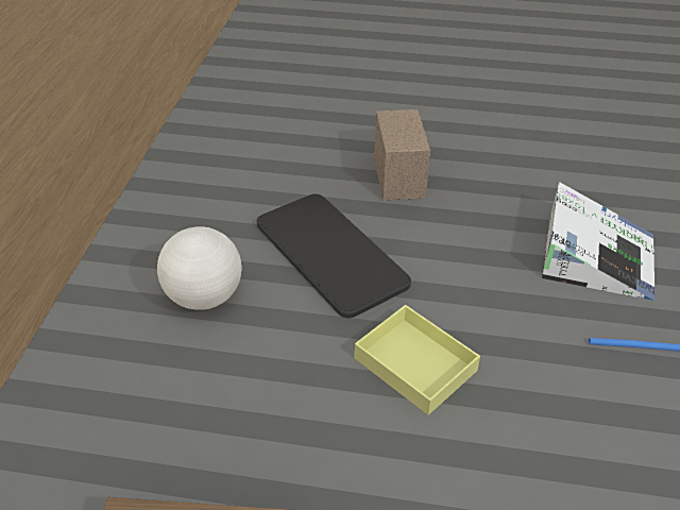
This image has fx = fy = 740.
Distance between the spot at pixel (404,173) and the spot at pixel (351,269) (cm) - 12.0 cm
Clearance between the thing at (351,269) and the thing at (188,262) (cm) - 5.1 cm
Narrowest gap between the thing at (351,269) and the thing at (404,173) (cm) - 4.8 cm
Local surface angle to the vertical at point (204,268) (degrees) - 41 degrees
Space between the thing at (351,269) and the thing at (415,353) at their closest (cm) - 2.3 cm
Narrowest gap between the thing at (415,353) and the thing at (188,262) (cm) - 10.7 cm
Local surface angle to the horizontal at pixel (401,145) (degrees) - 1 degree
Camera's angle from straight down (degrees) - 48 degrees
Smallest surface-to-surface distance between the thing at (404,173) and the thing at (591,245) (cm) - 11.8 cm
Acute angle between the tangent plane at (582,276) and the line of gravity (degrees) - 0 degrees
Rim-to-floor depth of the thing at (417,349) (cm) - 1.6 cm
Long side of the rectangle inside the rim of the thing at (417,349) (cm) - 7.1 cm
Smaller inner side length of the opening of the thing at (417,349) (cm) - 5.5 cm
